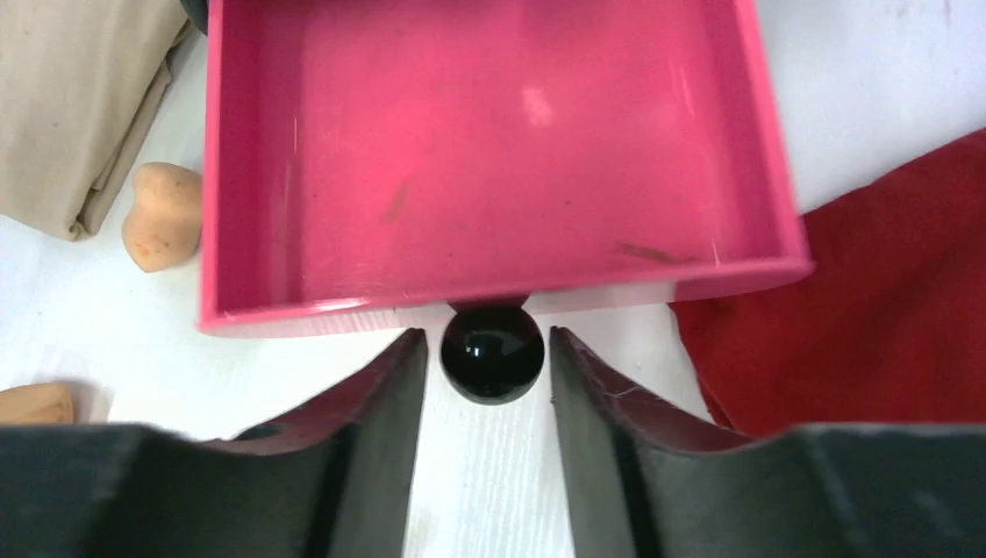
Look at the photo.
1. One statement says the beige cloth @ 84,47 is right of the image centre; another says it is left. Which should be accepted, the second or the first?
the second
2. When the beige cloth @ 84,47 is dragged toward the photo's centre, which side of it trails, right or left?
left
